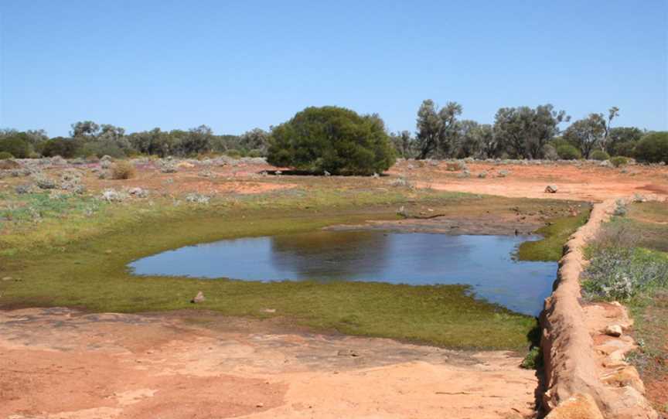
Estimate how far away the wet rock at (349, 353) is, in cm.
980.5
